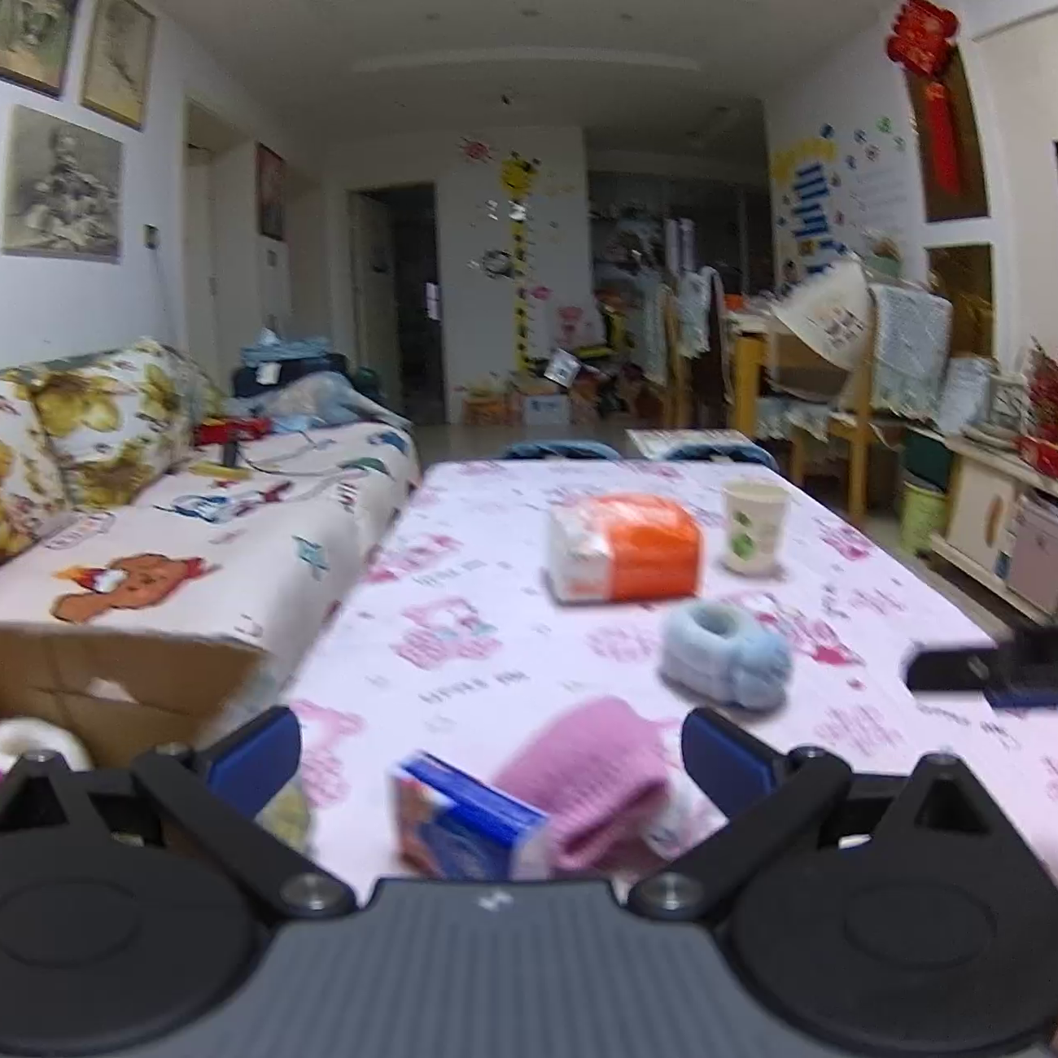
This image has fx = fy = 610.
How far does the floral sofa seen at (91, 505) lie from the point of view of this shot? Roughly is fine.
Answer:
Approximately 1.07 metres.
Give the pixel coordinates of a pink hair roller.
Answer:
I can't tell, because I don't see any pink hair roller.
At which pixel can you see the light blue plush slipper, and how far away, in m?
Answer:
(728, 656), 0.33 metres
Point to the pink tablecloth.
Answer:
(465, 636)
